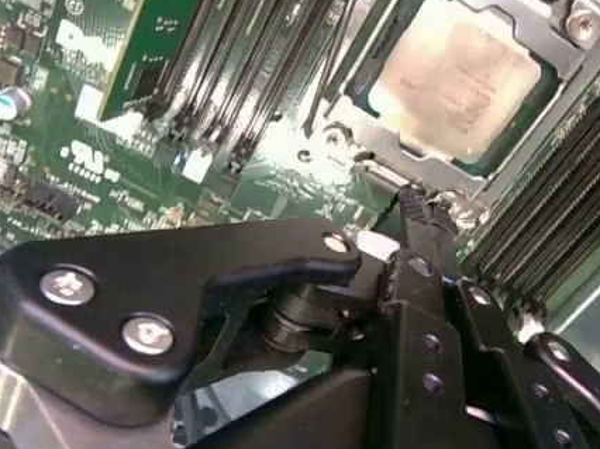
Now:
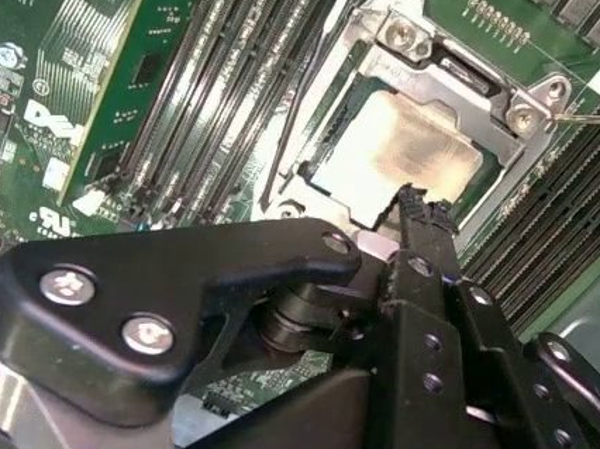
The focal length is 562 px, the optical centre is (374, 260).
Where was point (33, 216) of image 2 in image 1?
[64, 151]
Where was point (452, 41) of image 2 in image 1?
out of view
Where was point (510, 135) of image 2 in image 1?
[571, 45]
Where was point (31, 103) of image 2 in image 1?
[64, 24]
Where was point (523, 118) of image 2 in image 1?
[584, 26]
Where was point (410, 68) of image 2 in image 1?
out of view
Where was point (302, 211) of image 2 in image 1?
[348, 136]
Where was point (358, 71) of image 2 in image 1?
out of view
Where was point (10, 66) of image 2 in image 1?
out of view
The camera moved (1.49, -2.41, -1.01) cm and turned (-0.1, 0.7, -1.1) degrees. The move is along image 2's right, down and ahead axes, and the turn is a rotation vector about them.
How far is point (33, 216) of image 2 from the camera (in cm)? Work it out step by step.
In image 1: (64, 151)
Lens distortion: small
Without the rotation = (64, 151) rotated by (0.1, -0.7, 1.1) degrees = (57, 143)
Shift in y = 143 - 216 = -73 px
Pixels from centre = 143 - 260 = -117 px
Depth = (focal length × move down - pixels from centre × move ahead) / shift = (562 × (-2.41) - (-117) × (-1.01)) / (-73) = (-1354.42 - 118.17) / (-73) = -1472.59 / (-73) = 20.2 cm
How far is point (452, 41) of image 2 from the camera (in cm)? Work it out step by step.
In image 1: out of view, so can't triangulate
Depth ≈ 16.4 cm
